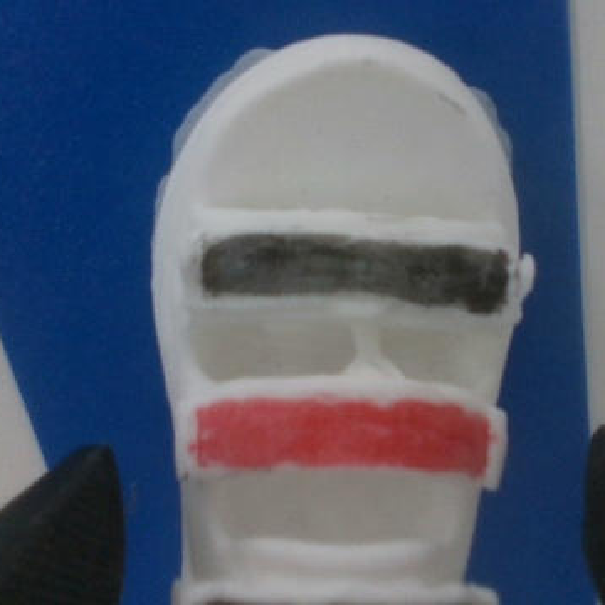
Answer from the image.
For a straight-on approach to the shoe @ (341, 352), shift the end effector 0 centimetres left and 3 centimetres up.
